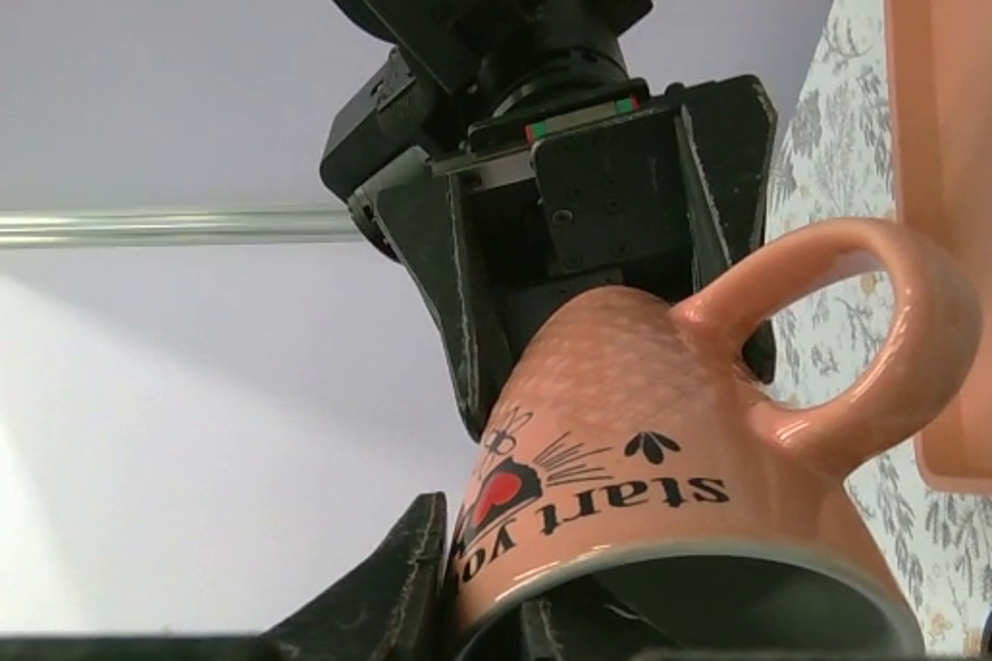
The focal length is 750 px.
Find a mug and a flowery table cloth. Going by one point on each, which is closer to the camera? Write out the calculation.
Mug: at (642, 465), depth: about 10.2 cm
Flowery table cloth: at (958, 552), depth: about 40.2 cm
Comparison: 10.2 < 40.2
Closer: mug
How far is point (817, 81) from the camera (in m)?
0.584
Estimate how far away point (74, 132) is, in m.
0.732
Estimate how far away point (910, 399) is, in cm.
9.5
